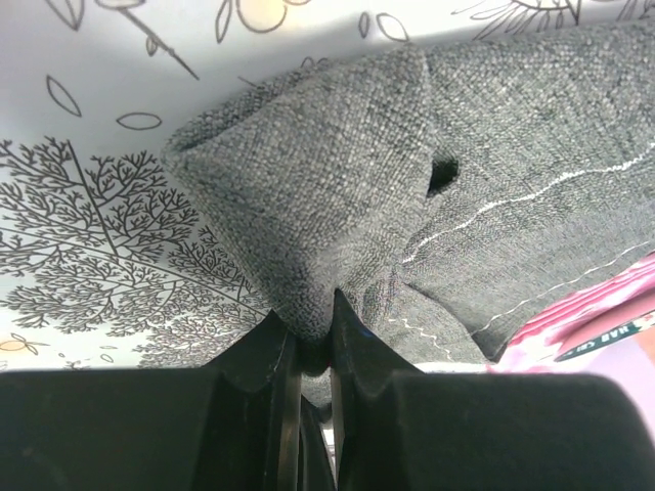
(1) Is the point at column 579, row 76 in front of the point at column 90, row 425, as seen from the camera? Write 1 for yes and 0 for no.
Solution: 0
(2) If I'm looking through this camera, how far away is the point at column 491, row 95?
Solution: about 9.0 centimetres
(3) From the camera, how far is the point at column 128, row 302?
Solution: about 12.2 centimetres
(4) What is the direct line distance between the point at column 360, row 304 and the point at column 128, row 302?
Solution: about 9.0 centimetres
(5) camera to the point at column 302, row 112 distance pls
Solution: about 8.0 centimetres
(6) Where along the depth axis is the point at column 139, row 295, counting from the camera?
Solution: about 12.2 centimetres
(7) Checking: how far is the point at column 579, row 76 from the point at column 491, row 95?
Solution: about 2.1 centimetres
